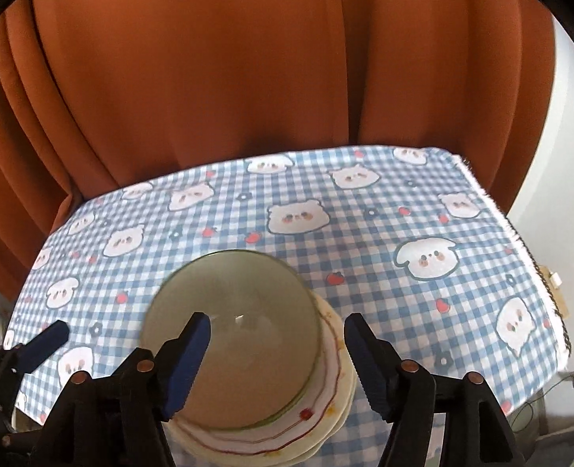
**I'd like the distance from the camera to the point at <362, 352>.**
The distance between the camera and the point at <362, 352> comes out to 3.5 inches.

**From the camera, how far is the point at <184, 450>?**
Looking through the camera, the point at <184, 450> is about 6.3 inches away.

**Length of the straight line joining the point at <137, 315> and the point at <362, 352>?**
The distance separating the point at <137, 315> and the point at <362, 352> is roughly 12.4 inches.

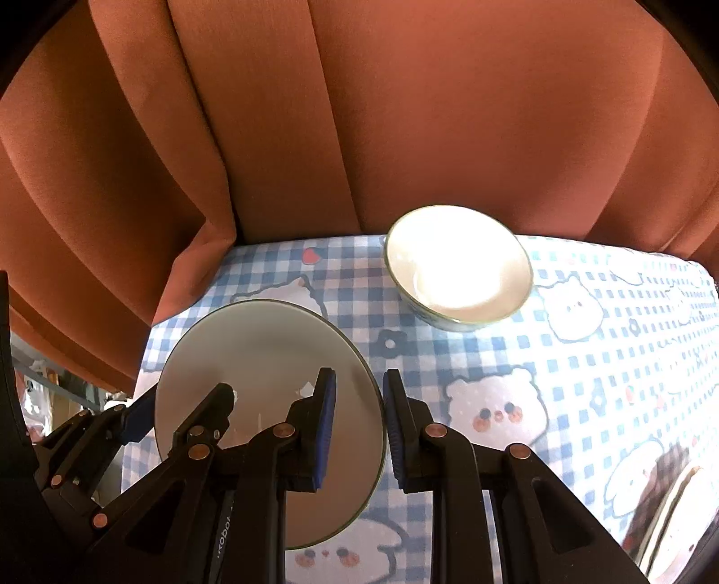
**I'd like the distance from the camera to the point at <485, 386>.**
The distance between the camera and the point at <485, 386> comes out to 8.4 inches.

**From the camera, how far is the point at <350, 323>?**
Looking through the camera, the point at <350, 323> is about 10.1 inches away.

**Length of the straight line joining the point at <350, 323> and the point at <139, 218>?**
The distance separating the point at <350, 323> and the point at <139, 218> is roughly 11.4 inches.

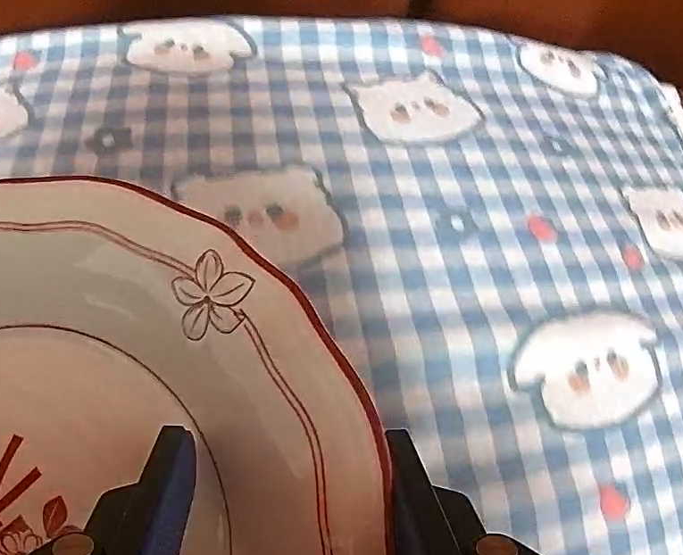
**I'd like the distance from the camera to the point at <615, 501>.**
The distance between the camera and the point at <615, 501> comes out to 10.0 inches.

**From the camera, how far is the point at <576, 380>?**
Looking through the camera, the point at <576, 380> is about 11.5 inches away.

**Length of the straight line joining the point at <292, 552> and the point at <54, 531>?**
The distance separating the point at <292, 552> and the point at <54, 531> is roughly 2.3 inches.

